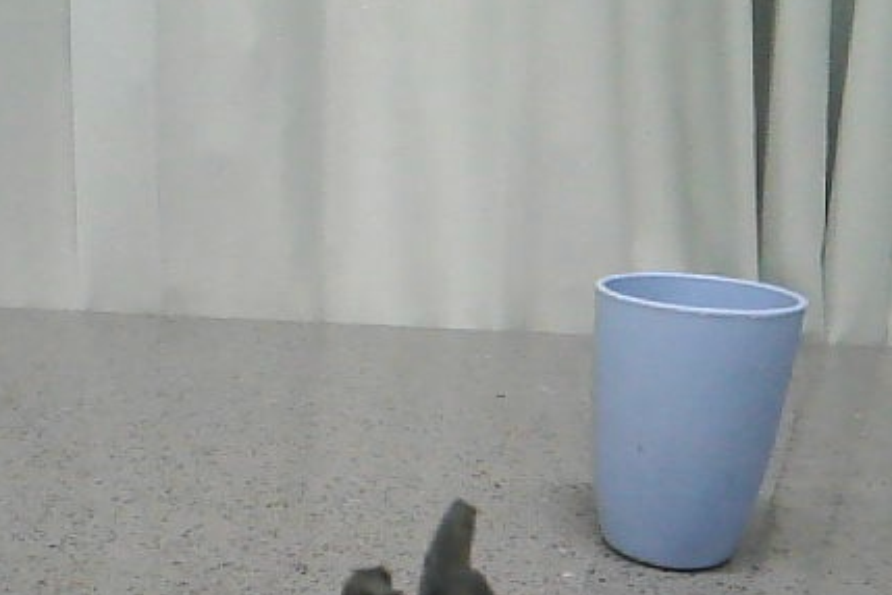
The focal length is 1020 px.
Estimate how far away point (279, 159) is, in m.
0.75
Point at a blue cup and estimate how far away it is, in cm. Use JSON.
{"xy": [693, 417], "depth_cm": 37.1}
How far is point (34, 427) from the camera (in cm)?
52.7
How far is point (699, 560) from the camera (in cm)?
40.0
